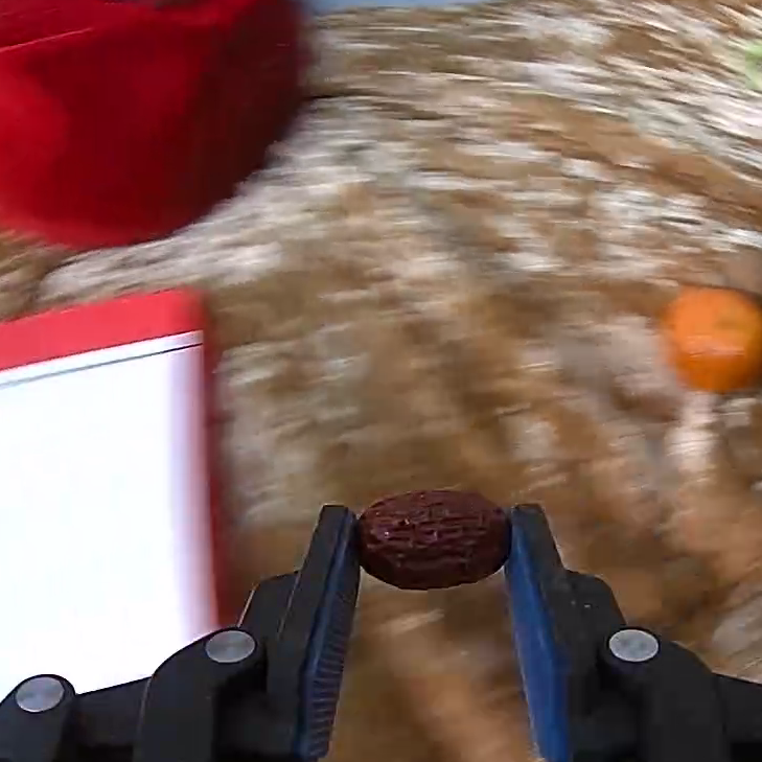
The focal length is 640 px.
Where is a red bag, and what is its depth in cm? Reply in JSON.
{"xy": [128, 79], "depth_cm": 19.2}
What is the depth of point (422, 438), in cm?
19.2
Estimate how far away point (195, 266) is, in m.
0.23
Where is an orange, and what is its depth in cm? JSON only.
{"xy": [717, 338], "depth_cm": 18.7}
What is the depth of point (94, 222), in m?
0.22
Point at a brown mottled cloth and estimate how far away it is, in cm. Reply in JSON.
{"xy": [512, 195], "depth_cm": 23.7}
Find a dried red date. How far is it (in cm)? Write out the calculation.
Position in the image: (428, 538)
Edge pixels: (431, 491), (436, 589)
Size in pixels = √((436 − 431)² + (589 − 491)²) = 98 px
Real size ≈ 1.8 cm
Depth = focal length × real size / size in pixels = 640 × 1.8 / 98 = 11.8 cm
